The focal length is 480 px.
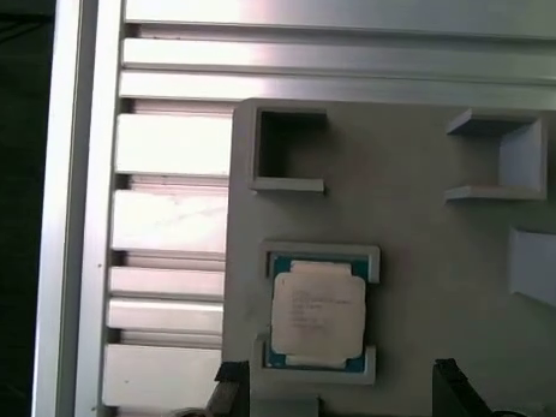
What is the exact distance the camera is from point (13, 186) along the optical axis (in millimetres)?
1164

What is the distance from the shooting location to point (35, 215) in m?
1.16

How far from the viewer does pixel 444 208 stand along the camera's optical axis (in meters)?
0.23

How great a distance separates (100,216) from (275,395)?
5.03 inches

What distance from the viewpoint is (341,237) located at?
0.777 feet

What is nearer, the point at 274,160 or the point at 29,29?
the point at 274,160

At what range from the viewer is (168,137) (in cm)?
25.2

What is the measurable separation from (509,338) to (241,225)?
14.5 centimetres

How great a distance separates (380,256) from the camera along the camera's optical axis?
0.23 meters

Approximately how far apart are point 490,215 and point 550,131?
2.08 inches

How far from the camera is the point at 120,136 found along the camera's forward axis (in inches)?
10.02

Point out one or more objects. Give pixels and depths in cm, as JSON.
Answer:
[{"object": "cpu", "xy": [318, 311], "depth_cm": 22.3}]

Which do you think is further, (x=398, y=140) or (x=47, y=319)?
(x=47, y=319)

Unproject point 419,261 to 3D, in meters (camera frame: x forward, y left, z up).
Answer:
(0.234, -0.071, -0.026)

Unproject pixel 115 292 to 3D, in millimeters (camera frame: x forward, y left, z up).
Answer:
(256, 84, -44)

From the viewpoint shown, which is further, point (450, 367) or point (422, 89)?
point (422, 89)

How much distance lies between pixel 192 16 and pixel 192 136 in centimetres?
6.4

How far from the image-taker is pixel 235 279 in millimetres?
241
